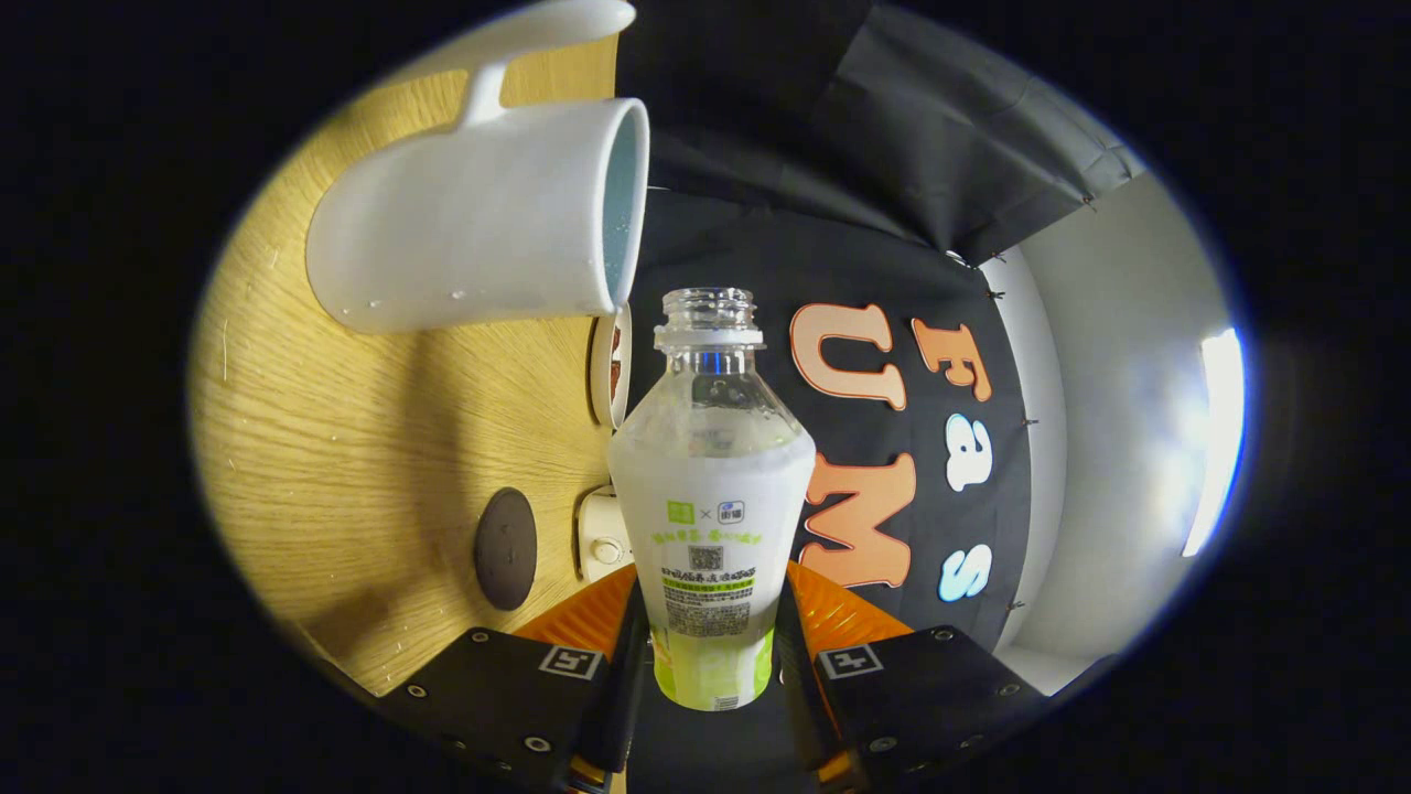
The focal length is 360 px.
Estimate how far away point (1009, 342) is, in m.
1.011
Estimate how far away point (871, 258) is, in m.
0.879
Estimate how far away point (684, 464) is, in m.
0.079
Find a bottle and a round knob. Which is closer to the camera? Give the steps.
Bottle: at (712, 444), depth: about 8.1 cm
Round knob: at (604, 547), depth: about 32.2 cm
Depths: 8.1 < 32.2
Answer: bottle
